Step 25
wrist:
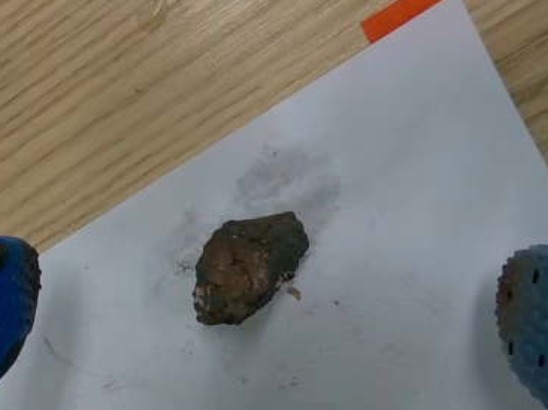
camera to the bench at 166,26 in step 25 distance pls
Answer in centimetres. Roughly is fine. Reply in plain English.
13cm.
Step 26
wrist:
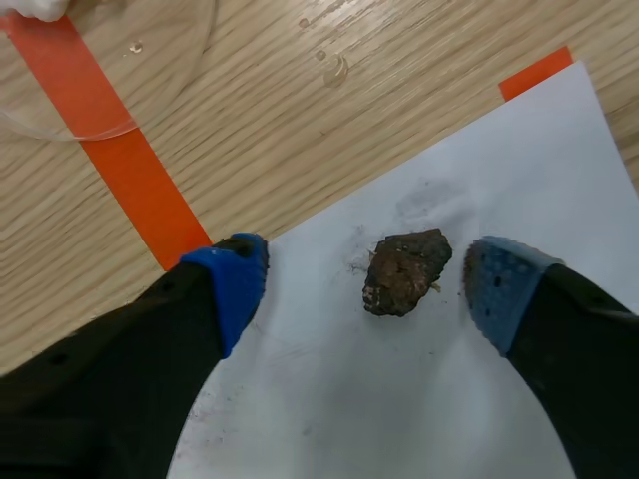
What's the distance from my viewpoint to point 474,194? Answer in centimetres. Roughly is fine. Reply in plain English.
Its depth is about 11cm.
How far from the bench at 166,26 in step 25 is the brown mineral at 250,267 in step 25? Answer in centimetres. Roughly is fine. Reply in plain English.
Around 6cm.
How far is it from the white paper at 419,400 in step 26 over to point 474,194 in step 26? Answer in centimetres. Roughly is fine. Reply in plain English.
Looks like 7cm.
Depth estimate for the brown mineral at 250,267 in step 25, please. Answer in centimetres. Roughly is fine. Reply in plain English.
The camera is 12cm from the brown mineral at 250,267 in step 25.
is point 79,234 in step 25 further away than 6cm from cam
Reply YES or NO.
YES
